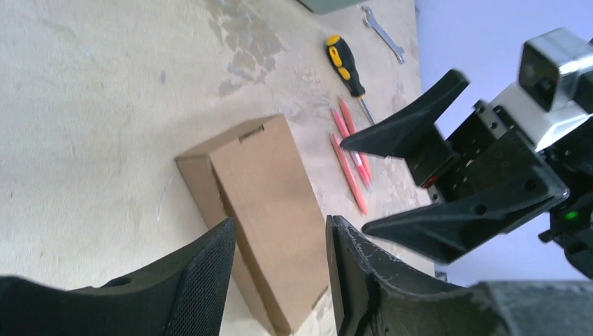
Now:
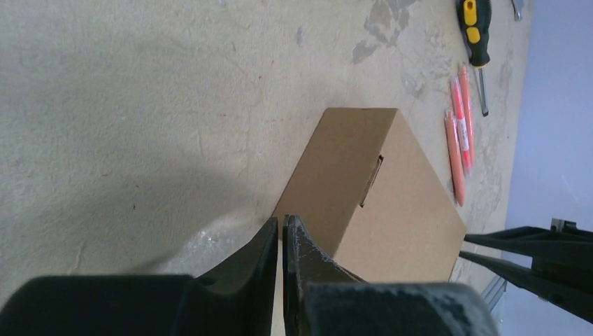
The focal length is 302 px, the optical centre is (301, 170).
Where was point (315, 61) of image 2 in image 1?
[180, 94]
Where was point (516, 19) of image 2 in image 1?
[400, 62]
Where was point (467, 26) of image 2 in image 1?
[337, 67]
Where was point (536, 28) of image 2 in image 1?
[426, 68]
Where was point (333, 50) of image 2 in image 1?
[198, 86]
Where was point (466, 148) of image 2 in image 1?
[360, 163]
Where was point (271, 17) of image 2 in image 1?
[135, 65]
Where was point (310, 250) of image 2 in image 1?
on the gripper
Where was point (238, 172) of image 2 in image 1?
[110, 174]
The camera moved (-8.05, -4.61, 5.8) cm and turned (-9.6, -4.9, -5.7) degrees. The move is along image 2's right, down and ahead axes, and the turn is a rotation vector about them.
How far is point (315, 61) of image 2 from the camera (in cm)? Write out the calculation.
Match in image 1: (180, 94)
Lens distortion: small
With the camera's turn undone = (180, 94) rotated by (9.6, 4.9, 5.7) degrees = (214, 29)
Parallax in x = 214 − 315 = -101 px
Pixels from centre = 214 − 301 = -87 px
Depth = (focal length × move right − pixels from centre × move ahead) / parallax = (302 × (-8.05) − (-87) × 5.8) / (-101) = (-2431.1 − (-504.6)) / (-101) = -1926.5 / (-101) = 19.1 cm
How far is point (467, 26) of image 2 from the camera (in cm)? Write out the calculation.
Match in image 1: (337, 67)
Lens distortion: small
With the camera's turn undone = (337, 67) rotated by (9.6, 4.9, 5.7) degrees = (381, 10)
Parallax in x = 381 − 467 = -86 px
Pixels from centre = 381 − 301 = 80 px
Depth = (focal length × move right − pixels from centre × move ahead) / parallax = (302 × (-8.05) − 80 × 5.8) / (-86) = (-2431.1 − 464) / (-86) = -2895.1 / (-86) = 33.7 cm
